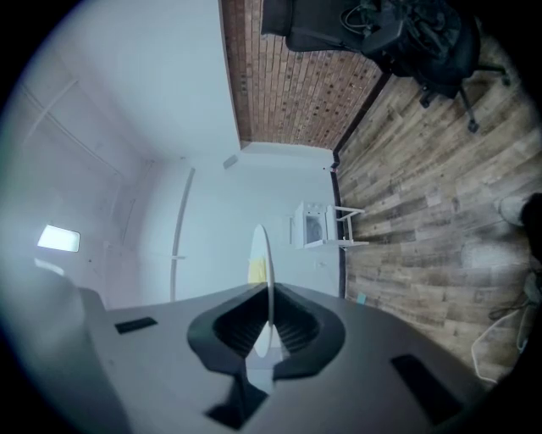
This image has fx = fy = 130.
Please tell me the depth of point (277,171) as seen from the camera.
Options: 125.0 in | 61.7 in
61.7 in
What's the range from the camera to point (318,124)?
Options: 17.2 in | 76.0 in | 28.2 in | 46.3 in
46.3 in
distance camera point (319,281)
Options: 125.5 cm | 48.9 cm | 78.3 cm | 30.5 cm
125.5 cm
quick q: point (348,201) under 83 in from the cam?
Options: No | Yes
Yes
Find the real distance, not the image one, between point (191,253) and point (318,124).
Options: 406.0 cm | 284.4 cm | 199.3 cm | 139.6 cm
199.3 cm
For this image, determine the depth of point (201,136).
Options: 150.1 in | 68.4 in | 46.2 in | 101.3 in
46.2 in
